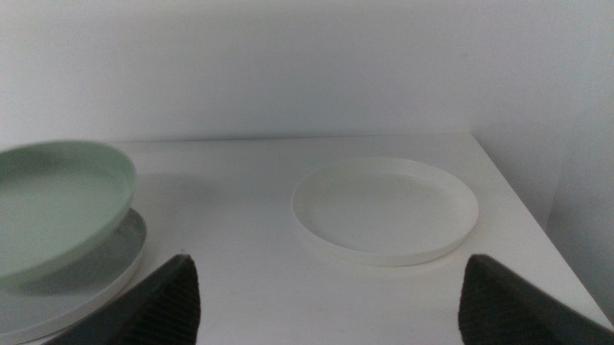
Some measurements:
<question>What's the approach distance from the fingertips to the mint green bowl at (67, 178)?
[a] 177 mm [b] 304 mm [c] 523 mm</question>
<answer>b</answer>
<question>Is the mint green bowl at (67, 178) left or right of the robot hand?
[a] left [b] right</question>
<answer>a</answer>
